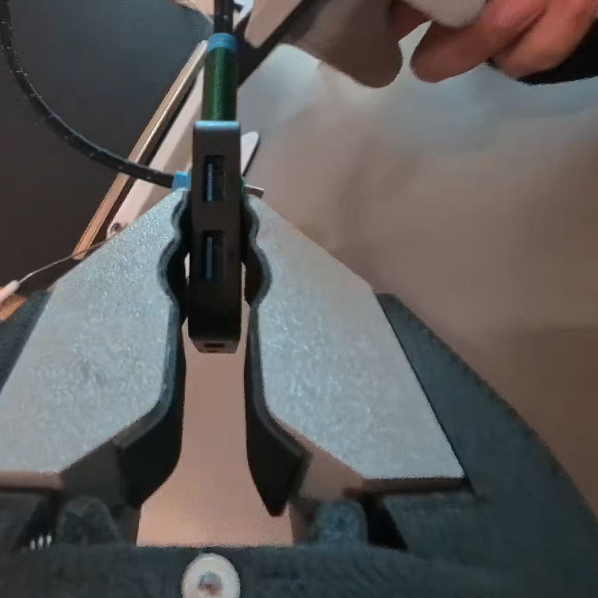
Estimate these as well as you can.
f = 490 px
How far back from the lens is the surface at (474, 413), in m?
Around 0.080 m.

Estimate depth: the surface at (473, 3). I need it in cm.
Around 15.4 cm.

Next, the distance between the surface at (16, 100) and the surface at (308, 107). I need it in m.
Around 0.244 m.

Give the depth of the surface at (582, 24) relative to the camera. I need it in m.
Around 0.177 m.

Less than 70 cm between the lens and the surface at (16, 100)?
Yes.

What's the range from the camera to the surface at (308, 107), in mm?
Around 434 mm.

